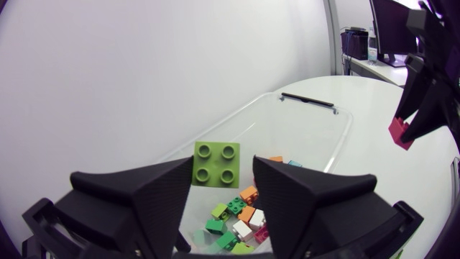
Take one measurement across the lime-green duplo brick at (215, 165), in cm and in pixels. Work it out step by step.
Actual size ≈ 2.8 cm
Edge pixels: (215, 187), (217, 142)
Size in pixels = √((217 − 215)² + (187 − 142)²) = 45 px
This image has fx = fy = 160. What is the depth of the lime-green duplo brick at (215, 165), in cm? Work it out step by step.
Depth = focal length × actual size ÷ size in pixels = 160 × 2.8 ÷ 45 = 10.0 cm
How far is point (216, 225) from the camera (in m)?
0.24
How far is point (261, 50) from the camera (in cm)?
65.1
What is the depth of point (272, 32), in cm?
66.2
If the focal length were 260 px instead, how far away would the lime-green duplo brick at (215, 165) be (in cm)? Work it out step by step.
Depth = focal length × actual size ÷ size in pixels = 260 × 2.8 ÷ 45 = 16.2 cm
